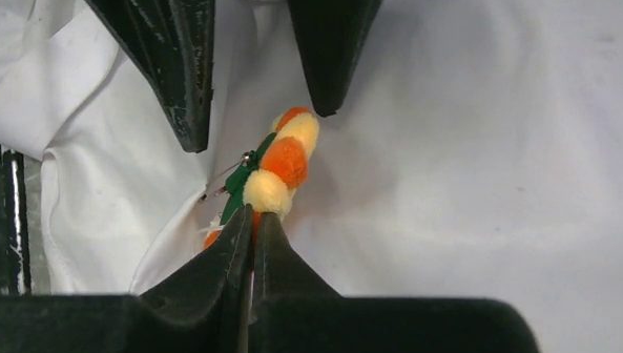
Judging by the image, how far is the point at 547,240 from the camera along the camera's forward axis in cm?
19.7

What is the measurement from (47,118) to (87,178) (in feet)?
0.12

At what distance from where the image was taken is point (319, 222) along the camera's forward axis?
214mm

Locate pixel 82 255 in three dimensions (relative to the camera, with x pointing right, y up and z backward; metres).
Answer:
(-0.118, -0.041, -0.226)

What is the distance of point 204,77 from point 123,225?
0.387ft

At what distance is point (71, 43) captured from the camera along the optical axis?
0.23 m

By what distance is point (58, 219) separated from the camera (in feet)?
0.74

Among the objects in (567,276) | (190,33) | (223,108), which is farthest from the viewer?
(223,108)

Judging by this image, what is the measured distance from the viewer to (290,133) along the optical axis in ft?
0.49

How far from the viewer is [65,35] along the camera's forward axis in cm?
23.4

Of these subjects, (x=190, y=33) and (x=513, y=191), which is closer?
(x=190, y=33)

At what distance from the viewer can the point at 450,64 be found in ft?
0.69

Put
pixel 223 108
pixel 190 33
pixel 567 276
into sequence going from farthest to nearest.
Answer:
pixel 223 108, pixel 567 276, pixel 190 33

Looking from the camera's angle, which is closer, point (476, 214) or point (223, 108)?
point (476, 214)

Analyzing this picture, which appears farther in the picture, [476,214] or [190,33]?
[476,214]

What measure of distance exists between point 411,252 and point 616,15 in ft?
0.44

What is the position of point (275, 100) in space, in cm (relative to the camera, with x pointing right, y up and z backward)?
(-1.8, 3.8, -22.3)

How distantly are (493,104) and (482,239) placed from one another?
59 millimetres

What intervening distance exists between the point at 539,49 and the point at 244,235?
0.16 m

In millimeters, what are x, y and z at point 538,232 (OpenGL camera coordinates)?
(94, -23, -198)

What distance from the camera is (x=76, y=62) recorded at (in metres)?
0.23

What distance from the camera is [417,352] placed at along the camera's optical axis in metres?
0.03

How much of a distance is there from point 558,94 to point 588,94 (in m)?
0.01
